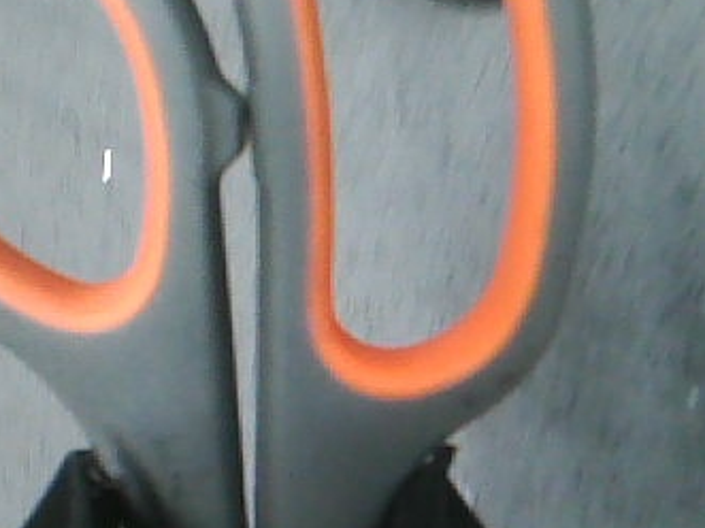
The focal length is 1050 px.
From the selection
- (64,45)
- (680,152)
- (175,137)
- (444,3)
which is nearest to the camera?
(175,137)

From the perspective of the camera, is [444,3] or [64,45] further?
[64,45]

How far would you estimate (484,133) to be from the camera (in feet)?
1.107

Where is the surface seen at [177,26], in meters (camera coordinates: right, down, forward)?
(-0.015, -0.021, 0.091)

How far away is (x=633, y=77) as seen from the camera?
1.026ft

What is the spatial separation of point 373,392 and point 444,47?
0.875ft

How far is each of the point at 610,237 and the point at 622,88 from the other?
0.044m

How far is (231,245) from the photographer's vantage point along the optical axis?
15.42 inches

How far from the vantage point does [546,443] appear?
0.308 metres

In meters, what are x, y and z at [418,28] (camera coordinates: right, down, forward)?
(0.022, -0.080, 0.359)

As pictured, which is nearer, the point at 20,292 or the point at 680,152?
the point at 20,292

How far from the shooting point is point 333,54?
379 mm

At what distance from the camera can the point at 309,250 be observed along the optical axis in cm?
9.6

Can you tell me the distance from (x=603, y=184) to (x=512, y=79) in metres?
0.048

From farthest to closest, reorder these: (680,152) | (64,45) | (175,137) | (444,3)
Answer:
(64,45), (444,3), (680,152), (175,137)

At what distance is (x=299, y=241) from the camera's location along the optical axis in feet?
0.312

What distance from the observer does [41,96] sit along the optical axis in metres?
0.475

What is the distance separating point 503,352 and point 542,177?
0.056 feet

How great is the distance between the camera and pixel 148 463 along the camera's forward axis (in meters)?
0.101

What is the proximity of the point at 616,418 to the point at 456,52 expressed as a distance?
12.9 cm

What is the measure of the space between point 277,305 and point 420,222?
25.0 cm

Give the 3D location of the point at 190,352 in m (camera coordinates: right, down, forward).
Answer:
(-0.015, 0.008, 0.098)
